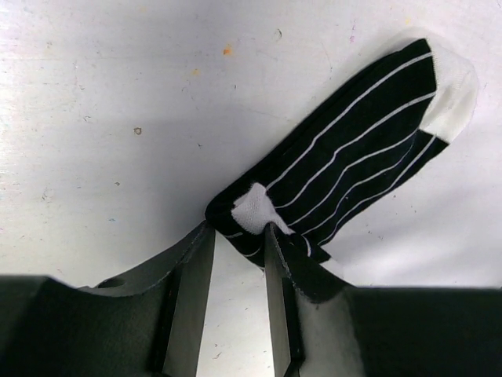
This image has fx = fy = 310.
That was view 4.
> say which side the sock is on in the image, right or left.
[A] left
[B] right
[B] right
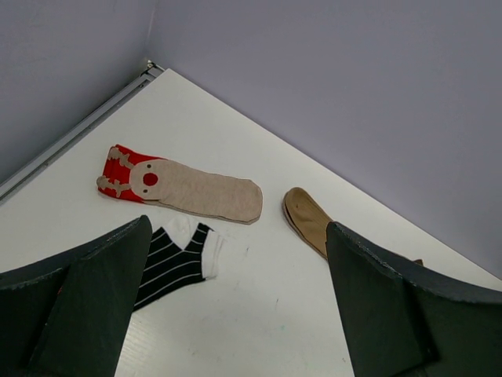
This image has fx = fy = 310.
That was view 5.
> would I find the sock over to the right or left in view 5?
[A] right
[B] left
[B] left
